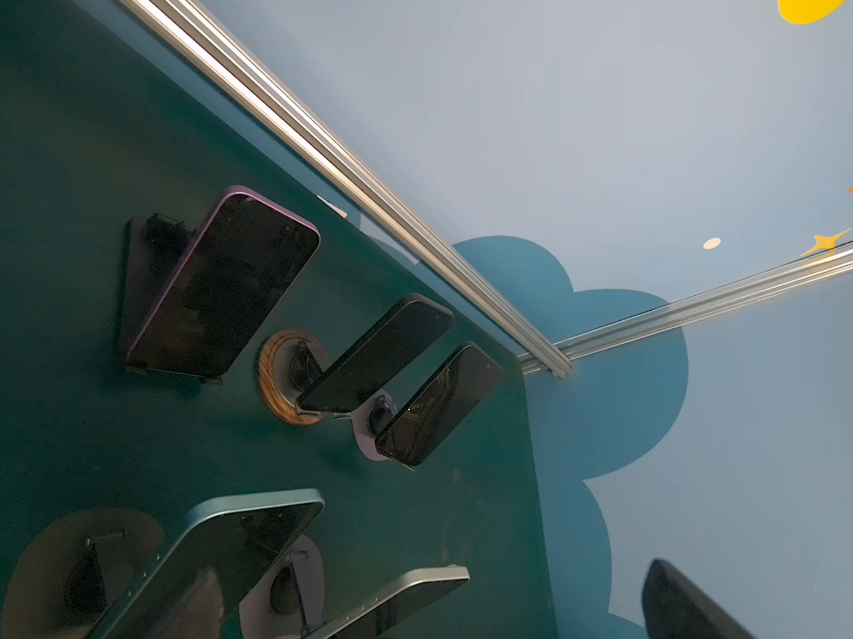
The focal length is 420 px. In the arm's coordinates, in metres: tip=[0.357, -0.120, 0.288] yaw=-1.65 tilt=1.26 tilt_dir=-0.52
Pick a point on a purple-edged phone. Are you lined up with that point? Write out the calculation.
Purple-edged phone: at (251, 246)
Going straight down, the gripper lands at: (108, 612)
Offset right in the image: about 0.003 m
Offset up in the image: about 0.187 m
Image right, in the arm's axes = (cos(yaw), sin(yaw)) = (cos(-1.65), sin(-1.65)) = (-0.079, -0.997)
Image up, in the arm's axes = (-sin(yaw), cos(yaw)) = (0.997, -0.079)
Move = offset right * image right + offset up * image up = 0.003 * (-0.079, -0.997) + 0.187 * (0.997, -0.079) = (0.186, -0.018) m
New position = tip + move = (0.357, -0.120) + (0.186, -0.018) = (0.543, -0.138) m
Length of the move = sqrt(0.186^2 + (-0.018)^2) = 0.187 m
Lined up (within 0.02 m)? 0.187 >= 0.02, so no
